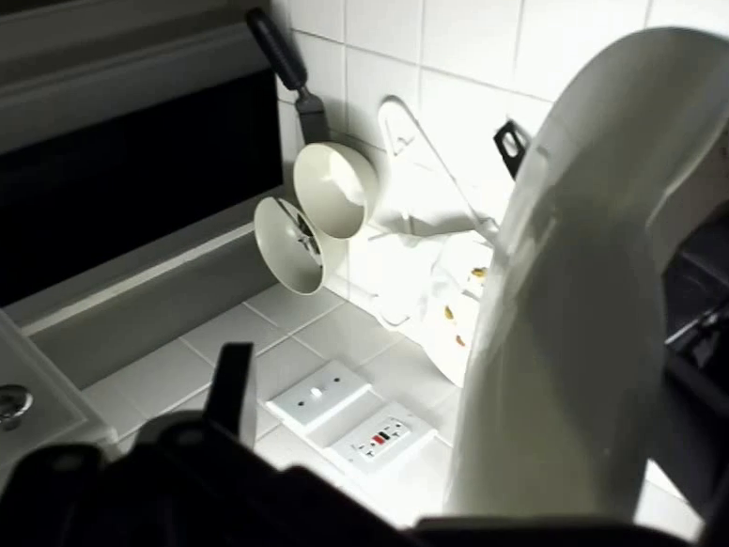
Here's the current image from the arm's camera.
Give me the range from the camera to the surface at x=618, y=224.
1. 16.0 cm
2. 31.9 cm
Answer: 1
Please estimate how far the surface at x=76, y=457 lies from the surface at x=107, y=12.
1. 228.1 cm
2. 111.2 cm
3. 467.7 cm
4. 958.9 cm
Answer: 1
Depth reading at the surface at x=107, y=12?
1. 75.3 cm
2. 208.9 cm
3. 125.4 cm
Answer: 2
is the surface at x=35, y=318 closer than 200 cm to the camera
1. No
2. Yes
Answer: 2
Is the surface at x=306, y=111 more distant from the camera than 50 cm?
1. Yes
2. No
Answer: 1
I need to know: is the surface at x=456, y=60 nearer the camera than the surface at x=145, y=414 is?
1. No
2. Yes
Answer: 2
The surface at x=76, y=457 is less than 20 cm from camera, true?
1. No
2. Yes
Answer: 2
